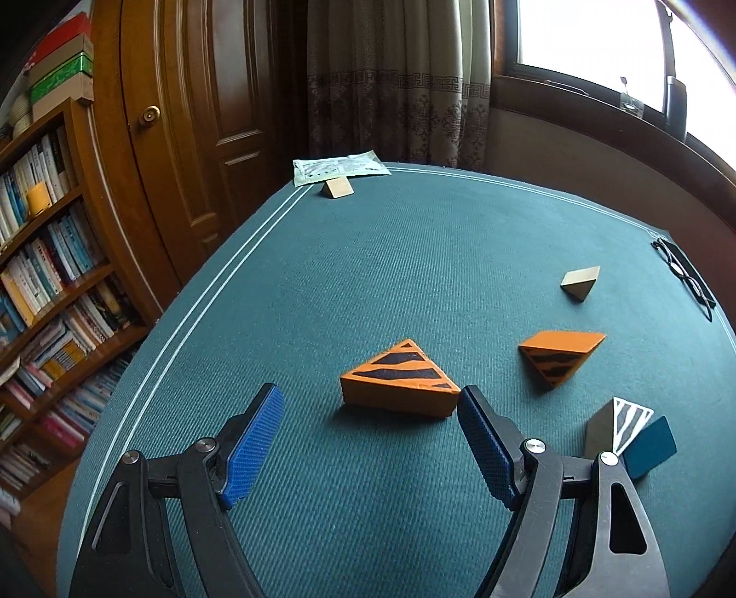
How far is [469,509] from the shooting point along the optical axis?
0.349ft

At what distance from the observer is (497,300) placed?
20.5 centimetres

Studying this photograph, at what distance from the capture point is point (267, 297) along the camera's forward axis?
0.213 meters

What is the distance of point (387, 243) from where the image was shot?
26.0 cm

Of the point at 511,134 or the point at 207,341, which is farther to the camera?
the point at 511,134

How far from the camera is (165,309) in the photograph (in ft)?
3.058

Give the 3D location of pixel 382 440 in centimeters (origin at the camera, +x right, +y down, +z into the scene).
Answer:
(0.7, 6.7, 13.6)

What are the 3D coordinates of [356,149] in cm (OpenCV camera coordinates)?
(-3.8, -53.4, 82.6)

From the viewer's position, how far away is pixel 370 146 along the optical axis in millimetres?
801

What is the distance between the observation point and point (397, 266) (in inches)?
9.26

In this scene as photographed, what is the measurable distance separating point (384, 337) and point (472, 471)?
0.100 metres

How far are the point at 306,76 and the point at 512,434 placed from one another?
120.3 centimetres

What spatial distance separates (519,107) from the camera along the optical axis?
1.832 feet

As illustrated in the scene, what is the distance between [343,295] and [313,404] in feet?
0.294

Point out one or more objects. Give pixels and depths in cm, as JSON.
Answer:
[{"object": "flat printed plastic packet", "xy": [341, 167], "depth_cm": 40.6}, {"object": "wooden door", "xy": [207, 106], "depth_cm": 64.4}, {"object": "tabletop", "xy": [391, 258], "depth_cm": 24.3}]

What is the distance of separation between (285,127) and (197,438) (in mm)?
1100

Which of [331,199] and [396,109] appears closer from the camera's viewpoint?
[331,199]

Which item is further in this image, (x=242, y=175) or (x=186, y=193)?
(x=242, y=175)
